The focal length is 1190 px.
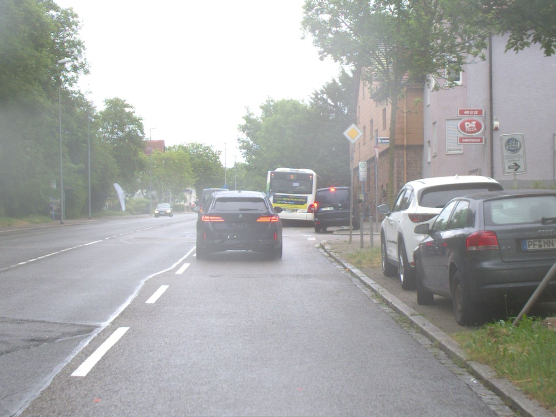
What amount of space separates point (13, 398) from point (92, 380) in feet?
3.23

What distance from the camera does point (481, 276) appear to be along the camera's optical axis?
1244 cm

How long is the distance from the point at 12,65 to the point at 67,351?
51.8m

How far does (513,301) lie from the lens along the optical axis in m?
12.5

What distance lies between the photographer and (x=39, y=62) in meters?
60.4

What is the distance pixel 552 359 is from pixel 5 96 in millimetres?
53139

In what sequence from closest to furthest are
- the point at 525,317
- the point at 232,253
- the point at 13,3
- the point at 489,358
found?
the point at 489,358, the point at 525,317, the point at 232,253, the point at 13,3

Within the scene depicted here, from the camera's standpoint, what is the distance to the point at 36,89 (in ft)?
196

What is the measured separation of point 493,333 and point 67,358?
4014 millimetres

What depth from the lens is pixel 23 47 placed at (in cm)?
6063

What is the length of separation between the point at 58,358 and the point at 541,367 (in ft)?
13.2

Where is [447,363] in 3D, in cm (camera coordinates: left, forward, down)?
(-144, 1017, 131)

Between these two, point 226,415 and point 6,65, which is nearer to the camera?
point 226,415

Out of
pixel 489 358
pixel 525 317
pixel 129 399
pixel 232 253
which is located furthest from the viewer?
pixel 232 253

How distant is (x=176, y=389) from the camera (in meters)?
8.77

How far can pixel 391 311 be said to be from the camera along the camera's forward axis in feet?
48.2

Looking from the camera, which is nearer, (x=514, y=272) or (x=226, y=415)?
(x=226, y=415)

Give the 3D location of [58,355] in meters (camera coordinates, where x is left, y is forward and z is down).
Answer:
(1.92, 10.42, 1.28)

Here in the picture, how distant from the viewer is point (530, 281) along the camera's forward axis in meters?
12.4

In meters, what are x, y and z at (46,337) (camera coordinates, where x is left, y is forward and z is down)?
(2.29, 11.77, 1.27)

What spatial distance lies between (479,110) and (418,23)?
20.7m

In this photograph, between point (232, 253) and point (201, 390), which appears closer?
point (201, 390)

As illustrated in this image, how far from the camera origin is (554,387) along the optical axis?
8.48 metres
